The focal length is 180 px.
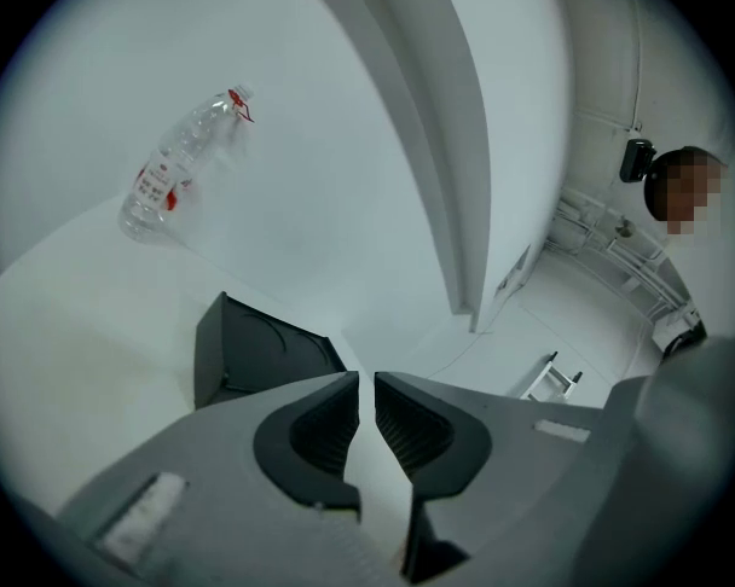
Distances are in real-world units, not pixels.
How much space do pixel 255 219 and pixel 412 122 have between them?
18.20 inches

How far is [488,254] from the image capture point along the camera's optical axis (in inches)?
27.14

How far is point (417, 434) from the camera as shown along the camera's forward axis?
0.259 ft

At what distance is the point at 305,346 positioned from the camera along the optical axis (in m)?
0.31

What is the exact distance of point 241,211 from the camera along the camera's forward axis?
1.016ft

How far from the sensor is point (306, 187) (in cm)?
35.4

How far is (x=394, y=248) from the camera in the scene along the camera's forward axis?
61.6 centimetres

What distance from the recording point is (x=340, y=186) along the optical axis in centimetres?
39.0

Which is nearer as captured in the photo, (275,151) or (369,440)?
(275,151)

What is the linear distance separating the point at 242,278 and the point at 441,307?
112.8cm

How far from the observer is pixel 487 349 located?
5.370 feet

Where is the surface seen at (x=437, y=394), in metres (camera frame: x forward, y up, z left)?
(0.083, -0.051, -0.035)

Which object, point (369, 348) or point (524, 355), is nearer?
point (369, 348)

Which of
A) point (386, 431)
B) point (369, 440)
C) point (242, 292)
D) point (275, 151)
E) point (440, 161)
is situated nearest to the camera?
point (386, 431)

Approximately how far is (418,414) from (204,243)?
0.46 meters

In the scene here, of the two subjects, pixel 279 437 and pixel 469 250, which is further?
pixel 469 250

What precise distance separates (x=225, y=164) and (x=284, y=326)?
0.33 m

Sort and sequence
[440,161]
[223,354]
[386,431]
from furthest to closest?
[440,161]
[223,354]
[386,431]

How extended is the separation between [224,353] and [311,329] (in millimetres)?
399

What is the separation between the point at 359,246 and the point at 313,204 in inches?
7.49

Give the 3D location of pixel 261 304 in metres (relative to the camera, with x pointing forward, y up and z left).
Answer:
(0.404, -0.030, 0.256)

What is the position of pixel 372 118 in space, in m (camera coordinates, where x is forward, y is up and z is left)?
(0.316, 0.398, -0.016)

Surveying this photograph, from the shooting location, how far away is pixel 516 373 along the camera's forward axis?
4.753 ft
